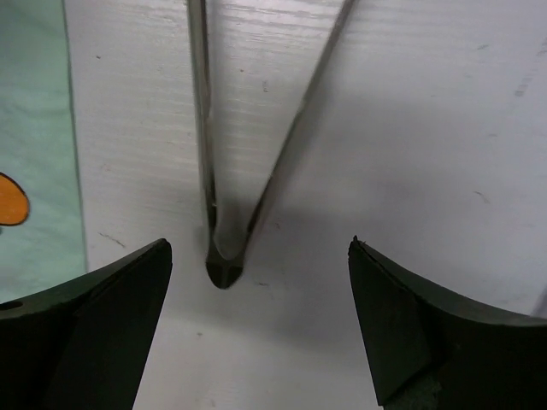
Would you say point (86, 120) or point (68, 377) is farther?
point (86, 120)

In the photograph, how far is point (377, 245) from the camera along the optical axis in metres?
0.168

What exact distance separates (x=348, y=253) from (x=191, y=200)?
0.081 meters

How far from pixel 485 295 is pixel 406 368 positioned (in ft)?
0.390

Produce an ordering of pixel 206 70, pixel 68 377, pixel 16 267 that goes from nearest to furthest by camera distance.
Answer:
pixel 68 377 → pixel 206 70 → pixel 16 267

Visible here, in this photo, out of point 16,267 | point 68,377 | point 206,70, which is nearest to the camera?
point 68,377

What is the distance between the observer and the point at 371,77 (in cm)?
13.7

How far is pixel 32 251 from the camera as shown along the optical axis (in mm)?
185

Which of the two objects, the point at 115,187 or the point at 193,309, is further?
the point at 193,309

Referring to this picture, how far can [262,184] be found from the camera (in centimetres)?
15.9

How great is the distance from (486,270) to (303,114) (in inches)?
4.84

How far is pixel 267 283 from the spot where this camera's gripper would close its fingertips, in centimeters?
4.1

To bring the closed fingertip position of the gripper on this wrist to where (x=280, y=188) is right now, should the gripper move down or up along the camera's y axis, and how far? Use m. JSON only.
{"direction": "up", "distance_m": 0.027}

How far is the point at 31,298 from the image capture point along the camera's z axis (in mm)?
82

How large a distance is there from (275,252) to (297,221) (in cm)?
2.1

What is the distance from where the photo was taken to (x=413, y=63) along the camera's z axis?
13.4 cm

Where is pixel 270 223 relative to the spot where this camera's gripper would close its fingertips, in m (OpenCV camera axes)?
(0.005, -0.010, 0.018)

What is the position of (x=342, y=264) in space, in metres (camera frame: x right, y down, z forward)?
(0.036, 0.028, 0.174)

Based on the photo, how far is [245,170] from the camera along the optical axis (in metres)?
0.157

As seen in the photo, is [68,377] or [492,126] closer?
[68,377]

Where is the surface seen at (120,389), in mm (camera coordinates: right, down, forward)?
(-46, 55, 101)

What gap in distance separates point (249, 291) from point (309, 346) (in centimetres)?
5.2

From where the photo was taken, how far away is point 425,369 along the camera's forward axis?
2.97 inches

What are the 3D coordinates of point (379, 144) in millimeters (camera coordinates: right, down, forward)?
(47, -29, 148)

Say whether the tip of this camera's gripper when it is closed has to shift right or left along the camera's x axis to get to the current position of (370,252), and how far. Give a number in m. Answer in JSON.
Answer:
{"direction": "right", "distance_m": 0.043}

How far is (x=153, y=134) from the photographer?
15.3 centimetres

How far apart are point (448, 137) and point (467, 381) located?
111mm
